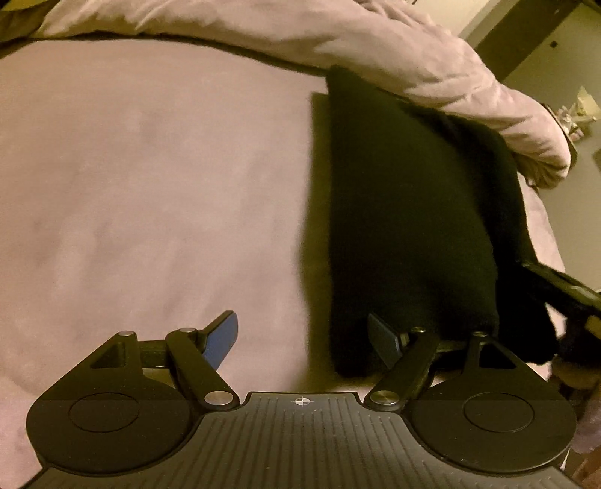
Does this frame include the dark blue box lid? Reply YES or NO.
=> NO
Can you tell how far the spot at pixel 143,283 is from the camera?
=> 17.1 centimeters
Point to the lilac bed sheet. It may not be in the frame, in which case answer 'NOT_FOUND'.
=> 150,188
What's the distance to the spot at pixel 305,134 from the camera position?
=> 30.2 centimeters
